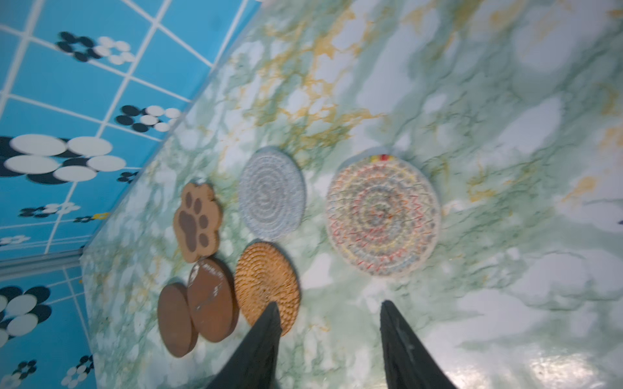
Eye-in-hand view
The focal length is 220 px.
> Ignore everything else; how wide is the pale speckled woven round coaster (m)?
0.103m
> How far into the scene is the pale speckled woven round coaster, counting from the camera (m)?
0.201m
